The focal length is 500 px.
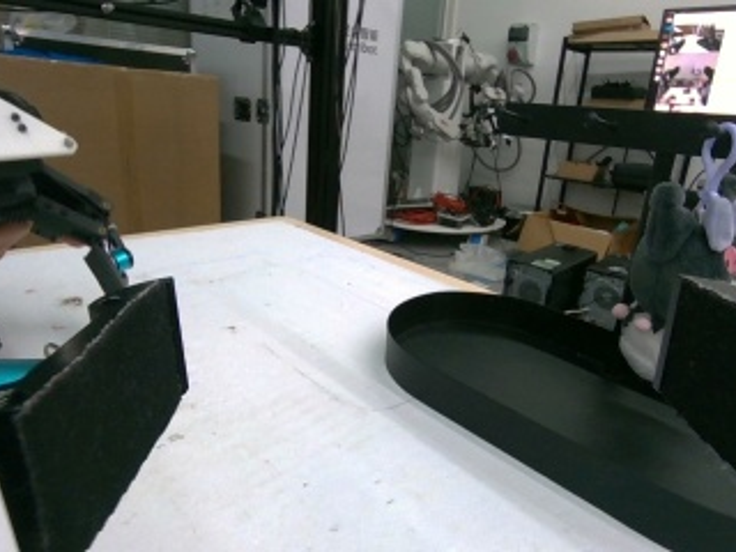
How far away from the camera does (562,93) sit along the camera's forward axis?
327.7 centimetres

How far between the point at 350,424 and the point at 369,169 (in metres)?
2.41

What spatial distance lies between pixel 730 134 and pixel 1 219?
1.417 ft

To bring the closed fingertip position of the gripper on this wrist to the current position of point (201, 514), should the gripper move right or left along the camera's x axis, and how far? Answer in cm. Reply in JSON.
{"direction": "left", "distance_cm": 8.7}

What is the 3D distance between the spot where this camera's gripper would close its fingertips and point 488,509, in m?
0.18

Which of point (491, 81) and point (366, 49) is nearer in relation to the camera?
point (366, 49)

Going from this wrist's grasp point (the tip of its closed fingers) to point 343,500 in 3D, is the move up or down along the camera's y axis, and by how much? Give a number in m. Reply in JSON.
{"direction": "down", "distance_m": 0.106}

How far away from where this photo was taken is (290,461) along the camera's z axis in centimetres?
27.4

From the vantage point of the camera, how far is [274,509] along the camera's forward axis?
24.1 centimetres

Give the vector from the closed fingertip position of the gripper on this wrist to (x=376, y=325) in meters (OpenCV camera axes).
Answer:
(-0.001, 0.038, 0.334)

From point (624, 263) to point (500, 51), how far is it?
2241mm

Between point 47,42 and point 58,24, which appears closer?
point 47,42

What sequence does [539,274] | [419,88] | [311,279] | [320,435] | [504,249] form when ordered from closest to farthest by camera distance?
[320,435]
[311,279]
[539,274]
[419,88]
[504,249]

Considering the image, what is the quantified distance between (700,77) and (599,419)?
1.54 m

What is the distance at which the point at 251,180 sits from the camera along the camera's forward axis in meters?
2.36

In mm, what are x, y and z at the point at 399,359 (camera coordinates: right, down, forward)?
(22, 58, 348)

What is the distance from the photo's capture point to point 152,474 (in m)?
0.26

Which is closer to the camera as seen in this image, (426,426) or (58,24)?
(426,426)

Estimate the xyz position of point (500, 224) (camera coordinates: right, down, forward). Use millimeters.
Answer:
(842, -329, 3185)

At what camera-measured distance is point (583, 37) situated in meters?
2.78

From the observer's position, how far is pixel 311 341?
41.0cm

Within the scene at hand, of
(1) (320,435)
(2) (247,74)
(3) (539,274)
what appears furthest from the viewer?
(2) (247,74)

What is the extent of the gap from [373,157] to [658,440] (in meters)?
2.43

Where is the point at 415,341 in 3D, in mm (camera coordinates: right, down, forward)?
(39, 55, 417)

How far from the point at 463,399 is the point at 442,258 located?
2.58 m

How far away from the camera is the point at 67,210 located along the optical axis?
33.7 centimetres

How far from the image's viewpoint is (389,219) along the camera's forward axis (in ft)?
9.90
